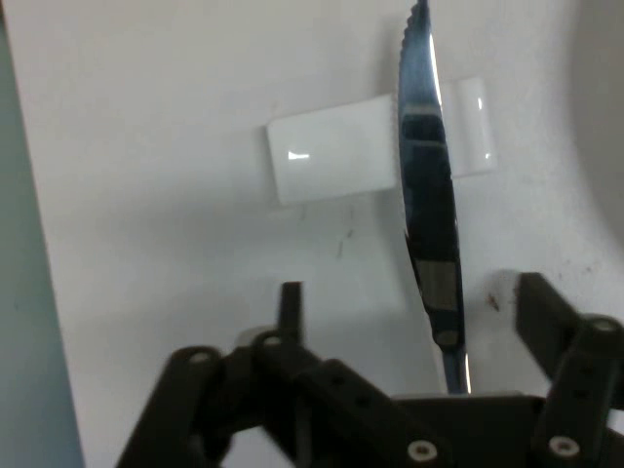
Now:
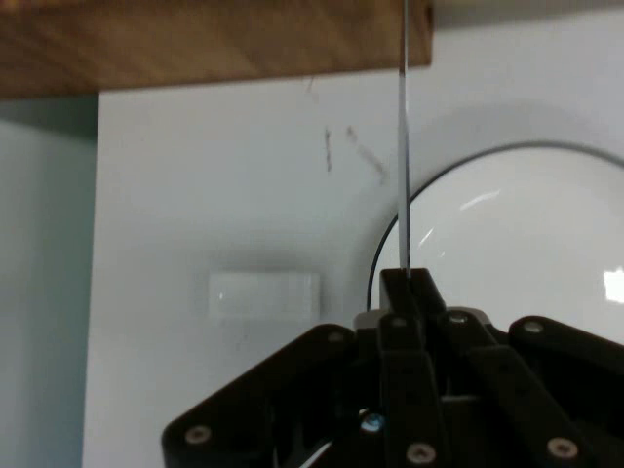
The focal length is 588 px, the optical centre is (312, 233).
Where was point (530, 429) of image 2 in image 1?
on the gripper
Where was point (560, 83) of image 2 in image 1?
out of view
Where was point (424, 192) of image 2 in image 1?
out of view
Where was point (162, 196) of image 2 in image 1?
[144, 17]
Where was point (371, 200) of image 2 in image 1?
out of view
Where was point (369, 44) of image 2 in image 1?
out of view
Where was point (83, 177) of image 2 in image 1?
out of view
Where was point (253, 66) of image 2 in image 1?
out of view
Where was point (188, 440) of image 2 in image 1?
on the gripper
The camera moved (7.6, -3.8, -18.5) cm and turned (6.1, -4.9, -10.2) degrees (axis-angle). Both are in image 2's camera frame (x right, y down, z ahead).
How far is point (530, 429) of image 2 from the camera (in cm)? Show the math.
Same point in image 1: it moves with the camera, so can't triangulate
Depth: about 9.6 cm
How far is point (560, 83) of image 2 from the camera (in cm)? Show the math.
Same point in image 1: out of view, so can't triangulate
Depth: about 35.0 cm
